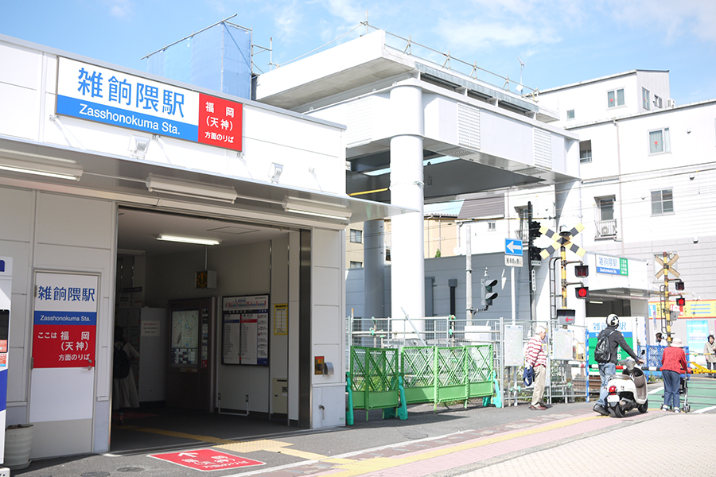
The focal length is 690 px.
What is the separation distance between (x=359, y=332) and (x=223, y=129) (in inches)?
413

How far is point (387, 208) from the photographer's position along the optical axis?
11367 mm

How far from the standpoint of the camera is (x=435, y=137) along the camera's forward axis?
22.3m

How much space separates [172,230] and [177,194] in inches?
128

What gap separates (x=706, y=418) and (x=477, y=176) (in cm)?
1744

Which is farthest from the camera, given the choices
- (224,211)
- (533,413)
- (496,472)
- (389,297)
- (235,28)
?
(389,297)

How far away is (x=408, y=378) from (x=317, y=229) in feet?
12.6

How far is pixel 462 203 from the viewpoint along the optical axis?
52469 millimetres

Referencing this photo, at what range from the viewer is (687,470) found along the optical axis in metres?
8.21

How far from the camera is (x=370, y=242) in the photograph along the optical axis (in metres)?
32.1

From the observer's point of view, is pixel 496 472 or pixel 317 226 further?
pixel 317 226

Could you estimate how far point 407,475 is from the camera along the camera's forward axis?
8.07 m

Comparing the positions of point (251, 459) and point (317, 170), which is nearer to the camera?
point (251, 459)

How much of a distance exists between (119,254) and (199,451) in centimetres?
811

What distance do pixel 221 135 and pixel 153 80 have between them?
1314 millimetres

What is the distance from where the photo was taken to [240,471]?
27.9 feet

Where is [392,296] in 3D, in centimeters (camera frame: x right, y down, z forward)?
(114, 189, 2278)

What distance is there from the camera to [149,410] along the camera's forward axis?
1542 centimetres

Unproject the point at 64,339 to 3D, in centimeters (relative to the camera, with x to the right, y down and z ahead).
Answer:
(-391, 135, 923)

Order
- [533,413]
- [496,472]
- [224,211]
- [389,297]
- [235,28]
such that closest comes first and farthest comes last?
[496,472]
[224,211]
[533,413]
[235,28]
[389,297]

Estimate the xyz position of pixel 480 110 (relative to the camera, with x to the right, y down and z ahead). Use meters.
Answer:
(4.15, -4.37, 23.59)

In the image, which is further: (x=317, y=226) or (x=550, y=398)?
(x=550, y=398)

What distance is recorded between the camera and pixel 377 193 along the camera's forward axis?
1259 inches
